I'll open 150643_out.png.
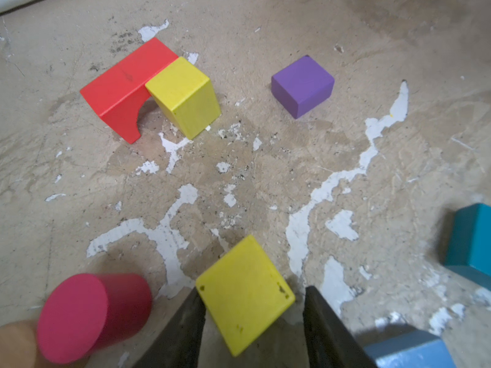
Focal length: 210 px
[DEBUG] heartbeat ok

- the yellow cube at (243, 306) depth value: 3 in
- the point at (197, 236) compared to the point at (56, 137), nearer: the point at (197, 236)
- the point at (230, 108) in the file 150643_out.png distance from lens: 6 in
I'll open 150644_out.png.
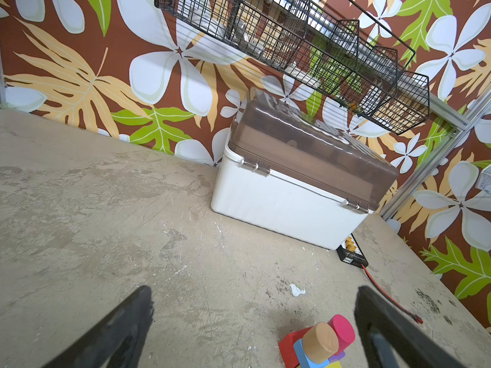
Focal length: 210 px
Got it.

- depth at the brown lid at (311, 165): 14 in
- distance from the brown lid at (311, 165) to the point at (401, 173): 24 in
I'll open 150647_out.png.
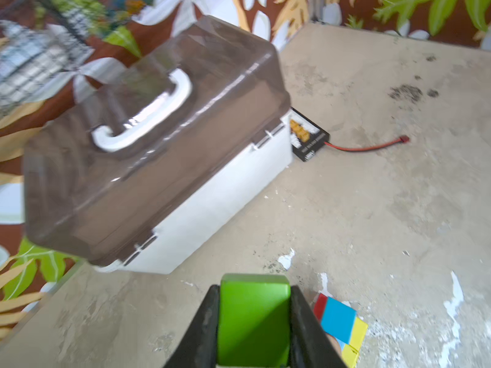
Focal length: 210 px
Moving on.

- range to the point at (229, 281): 3 in
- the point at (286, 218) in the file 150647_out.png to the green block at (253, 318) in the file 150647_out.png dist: 11 in
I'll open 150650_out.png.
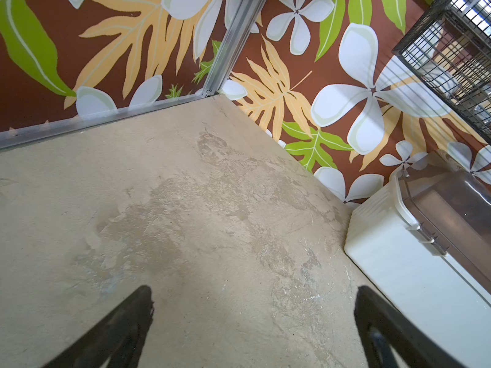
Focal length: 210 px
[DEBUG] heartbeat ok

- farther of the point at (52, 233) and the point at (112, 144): the point at (112, 144)
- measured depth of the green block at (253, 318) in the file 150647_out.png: 3 in
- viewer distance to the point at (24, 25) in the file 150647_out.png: 11 in
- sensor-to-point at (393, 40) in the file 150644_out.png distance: 19 in
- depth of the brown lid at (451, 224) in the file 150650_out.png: 11 in
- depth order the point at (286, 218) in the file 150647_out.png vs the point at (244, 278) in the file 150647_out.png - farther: the point at (286, 218) in the file 150647_out.png
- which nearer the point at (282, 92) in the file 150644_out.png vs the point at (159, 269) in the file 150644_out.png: the point at (159, 269) in the file 150644_out.png
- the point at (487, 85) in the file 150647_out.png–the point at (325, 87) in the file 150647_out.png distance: 11 in
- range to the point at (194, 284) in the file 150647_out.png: 14 in
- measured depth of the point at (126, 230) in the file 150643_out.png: 5 in
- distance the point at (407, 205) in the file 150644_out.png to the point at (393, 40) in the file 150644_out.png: 23 in
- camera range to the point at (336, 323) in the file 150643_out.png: 3 in
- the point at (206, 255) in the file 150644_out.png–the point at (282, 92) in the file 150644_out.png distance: 16 in
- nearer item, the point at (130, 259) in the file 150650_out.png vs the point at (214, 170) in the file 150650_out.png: the point at (130, 259) in the file 150650_out.png
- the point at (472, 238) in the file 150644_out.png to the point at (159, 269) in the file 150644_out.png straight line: 34 in
